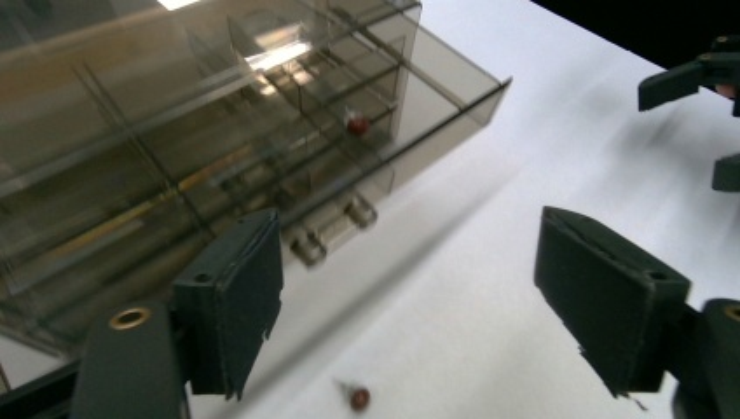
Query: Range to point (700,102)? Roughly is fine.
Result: around 14in
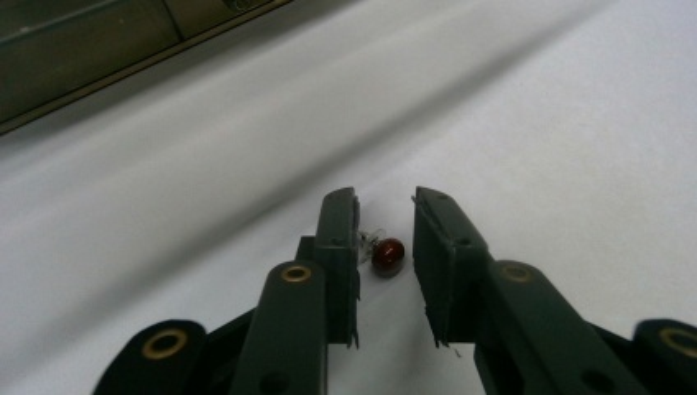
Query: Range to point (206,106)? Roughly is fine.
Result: around 5in
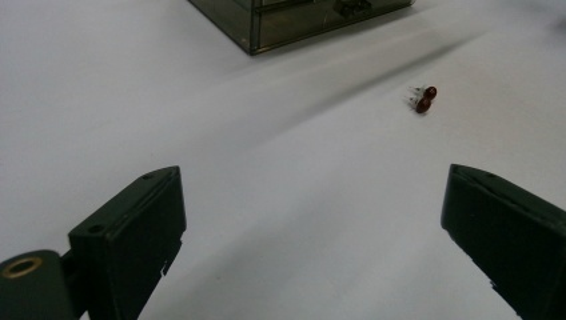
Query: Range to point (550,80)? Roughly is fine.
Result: around 11in
